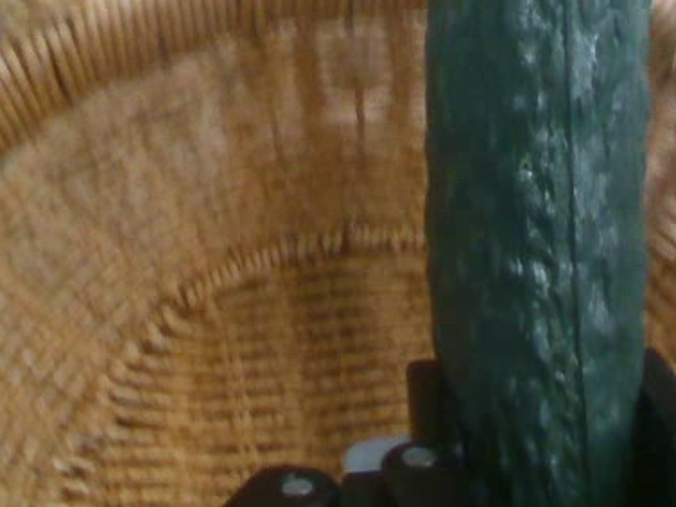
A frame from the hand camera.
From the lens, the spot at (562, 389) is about 149 millimetres away.
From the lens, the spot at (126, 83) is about 260 millimetres away.
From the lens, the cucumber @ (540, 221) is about 146 millimetres away.
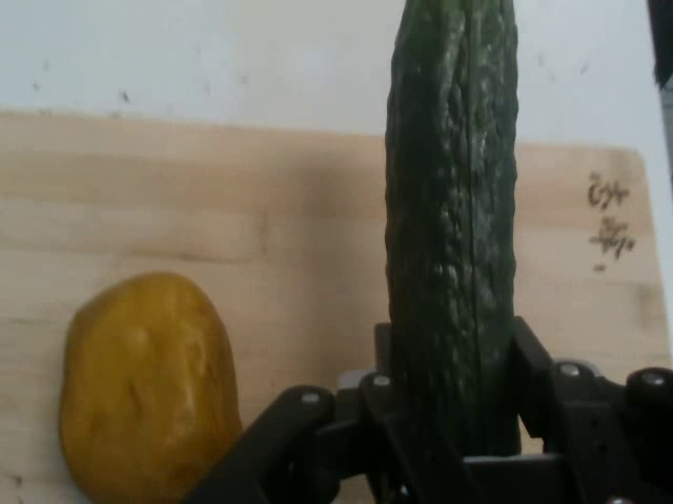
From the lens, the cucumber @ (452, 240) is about 151 millimetres away.
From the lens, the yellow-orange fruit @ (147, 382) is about 210 millimetres away.
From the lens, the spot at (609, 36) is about 357 millimetres away.
